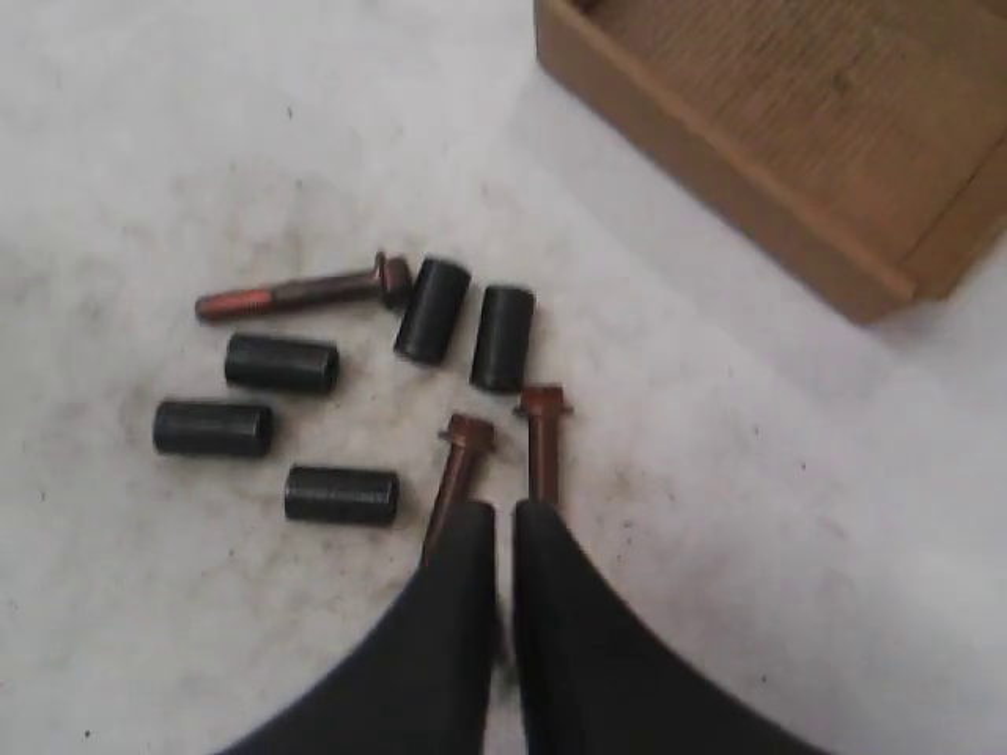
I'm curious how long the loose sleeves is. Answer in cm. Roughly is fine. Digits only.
4

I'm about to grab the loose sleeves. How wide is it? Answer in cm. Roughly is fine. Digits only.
2

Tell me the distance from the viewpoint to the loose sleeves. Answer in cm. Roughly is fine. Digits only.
25

